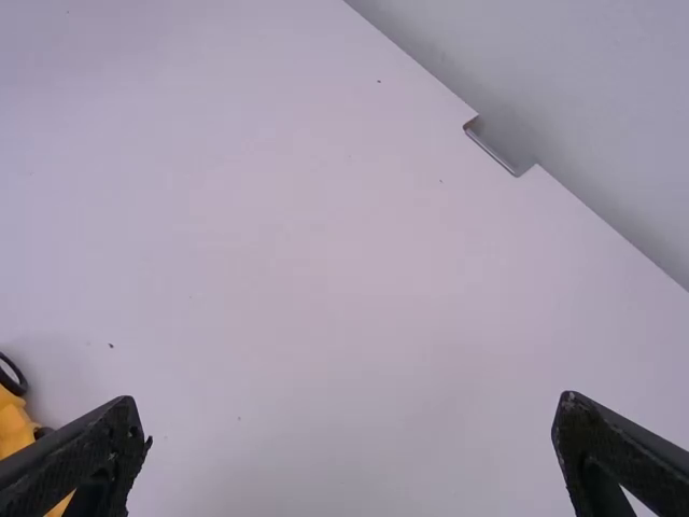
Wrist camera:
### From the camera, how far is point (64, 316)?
0.230 m.

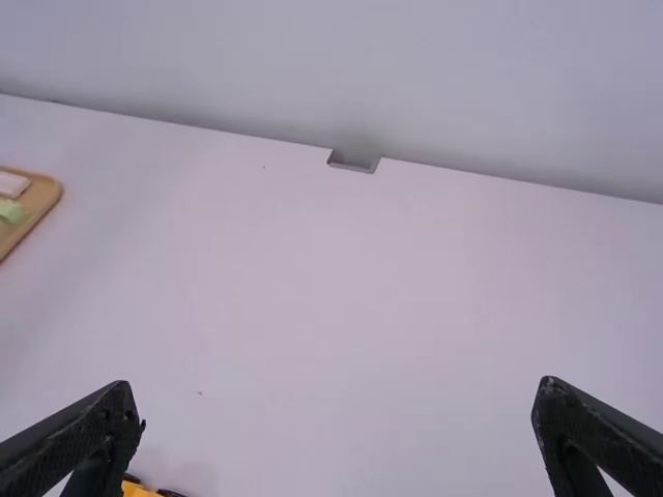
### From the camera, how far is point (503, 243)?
0.425 m.

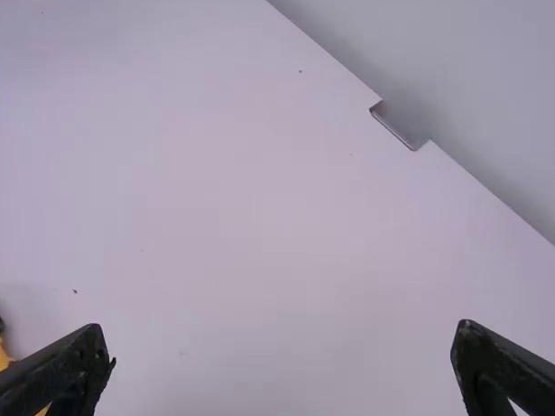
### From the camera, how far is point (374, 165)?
0.333 m.

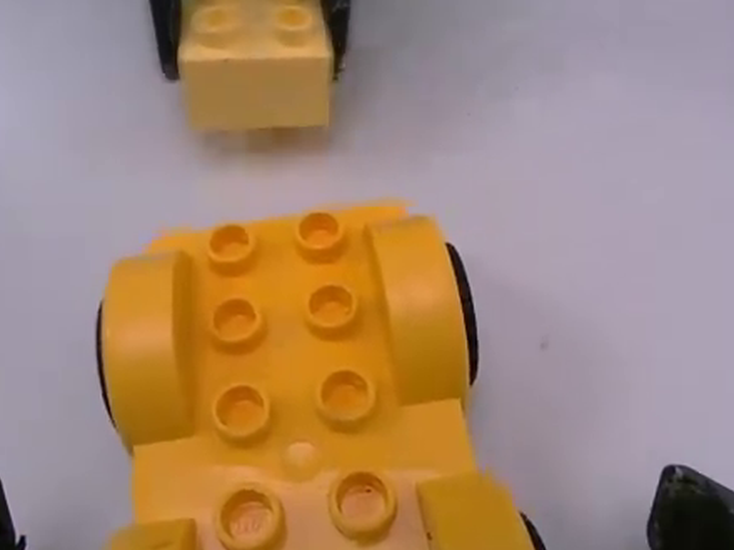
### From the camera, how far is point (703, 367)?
0.128 m.

